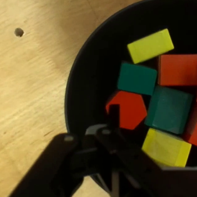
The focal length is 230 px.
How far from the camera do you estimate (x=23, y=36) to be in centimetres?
25.3

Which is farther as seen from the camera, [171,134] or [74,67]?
[171,134]

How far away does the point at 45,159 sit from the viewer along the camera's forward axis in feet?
0.331

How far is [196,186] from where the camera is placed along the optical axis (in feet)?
0.269

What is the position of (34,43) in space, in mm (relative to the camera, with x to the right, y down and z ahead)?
(-67, -58, 252)

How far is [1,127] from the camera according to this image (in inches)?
10.41

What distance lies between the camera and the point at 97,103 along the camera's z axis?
0.709 ft

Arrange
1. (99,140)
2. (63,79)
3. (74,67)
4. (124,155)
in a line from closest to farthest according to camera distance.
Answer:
1. (124,155)
2. (99,140)
3. (74,67)
4. (63,79)

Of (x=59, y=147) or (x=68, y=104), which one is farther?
(x=68, y=104)

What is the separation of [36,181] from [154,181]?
0.044 metres

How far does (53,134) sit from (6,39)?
113 millimetres

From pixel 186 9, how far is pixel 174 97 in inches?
2.99

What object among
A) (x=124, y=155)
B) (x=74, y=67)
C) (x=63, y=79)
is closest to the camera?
(x=124, y=155)

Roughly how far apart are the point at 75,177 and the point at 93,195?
156mm

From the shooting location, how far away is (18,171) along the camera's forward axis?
26.6 centimetres

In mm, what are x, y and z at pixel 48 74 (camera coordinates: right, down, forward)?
(-53, -26, 252)

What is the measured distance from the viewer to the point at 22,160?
0.264 m

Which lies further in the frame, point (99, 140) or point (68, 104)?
point (68, 104)

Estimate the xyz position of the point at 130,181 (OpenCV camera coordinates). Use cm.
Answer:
(1.2, 3.1, 8.3)

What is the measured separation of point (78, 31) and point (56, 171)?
7.12 inches

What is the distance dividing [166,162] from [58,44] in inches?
6.34

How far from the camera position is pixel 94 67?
0.660 feet

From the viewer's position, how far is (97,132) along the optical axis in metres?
0.120
